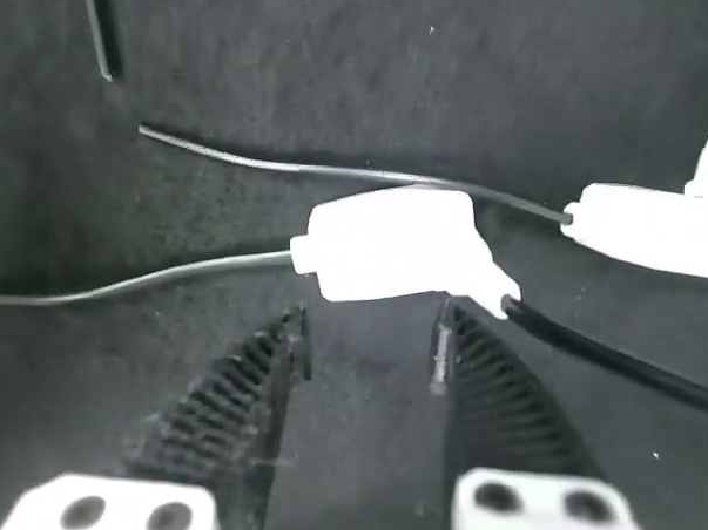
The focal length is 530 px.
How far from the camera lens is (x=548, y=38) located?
0.507 ft

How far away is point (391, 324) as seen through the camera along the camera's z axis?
0.623 feet

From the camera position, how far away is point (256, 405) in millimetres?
100

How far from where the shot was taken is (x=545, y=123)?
0.536ft

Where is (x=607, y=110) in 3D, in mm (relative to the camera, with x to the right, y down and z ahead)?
(77, -47, 162)

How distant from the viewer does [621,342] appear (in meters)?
0.191

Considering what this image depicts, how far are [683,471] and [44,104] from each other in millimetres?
265

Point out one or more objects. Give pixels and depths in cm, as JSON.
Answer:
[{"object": "plug", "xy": [391, 246], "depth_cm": 15.3}]

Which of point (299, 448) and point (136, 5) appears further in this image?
point (299, 448)

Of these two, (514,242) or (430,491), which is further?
(430,491)

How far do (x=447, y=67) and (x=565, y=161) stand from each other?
0.156 feet

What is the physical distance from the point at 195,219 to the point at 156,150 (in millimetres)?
25

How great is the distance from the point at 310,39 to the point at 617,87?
0.092 m

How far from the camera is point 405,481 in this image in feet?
0.709

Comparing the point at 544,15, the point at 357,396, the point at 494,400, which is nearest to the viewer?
the point at 494,400

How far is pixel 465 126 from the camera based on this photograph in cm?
16.4

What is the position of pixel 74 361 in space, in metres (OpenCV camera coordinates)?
(-0.104, 0.036, 0.199)

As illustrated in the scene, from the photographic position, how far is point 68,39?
0.157m
